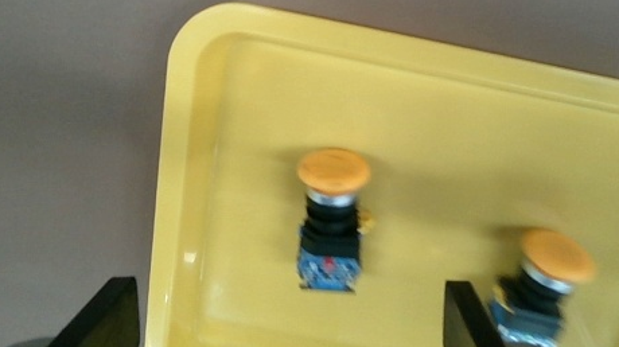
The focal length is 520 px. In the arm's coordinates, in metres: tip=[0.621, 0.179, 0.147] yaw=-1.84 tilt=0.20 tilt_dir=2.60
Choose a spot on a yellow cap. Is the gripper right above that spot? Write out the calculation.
Yellow cap: at (333, 172)
Going straight down, the gripper lands at: (323, 135)
Gap right in the image ≈ 0.007 m
Gap up in the image ≈ -0.014 m
Image right, in the arm's axes = (cos(yaw), sin(yaw)) = (cos(-1.84), sin(-1.84)) = (-0.266, -0.964)
Image up, in the arm's axes = (-sin(yaw), cos(yaw)) = (0.964, -0.266)
Move = gap right × image right + gap up × image up = 0.007 × (-0.266, -0.964) + (-0.014) × (0.964, -0.266) = (-0.015, -0.003) m
New position = tip + move = (0.621, 0.179) + (-0.015, -0.003) = (0.606, 0.176) m
Distance to move = √((-0.015)² + (-0.003)²) = 0.015 m
Lined up (within 0.02 m)? 0.015 < 0.02, so yes
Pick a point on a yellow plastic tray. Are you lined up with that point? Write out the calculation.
Yellow plastic tray: at (485, 145)
Going straight down, the gripper lands at: (323, 135)
Gap right in the image ≈ 0.092 m
Gap up in the image ≈ -0.005 m
Image right, in the arm's axes = (cos(yaw), sin(yaw)) = (cos(-1.84), sin(-1.84)) = (-0.266, -0.964)
Image up, in the arm's axes = (-sin(yaw), cos(yaw)) = (0.964, -0.266)
Move = gap right × image right + gap up × image up = 0.092 × (-0.266, -0.964) + (-0.005) × (0.964, -0.266) = (-0.029, -0.087) m
New position = tip + move = (0.621, 0.179) + (-0.029, -0.087) = (0.592, 0.092) m
Distance to move = √((-0.029)² + (-0.087)²) = 0.092 m
Lined up (within 0.02 m)? 0.092 ≥ 0.02, so no
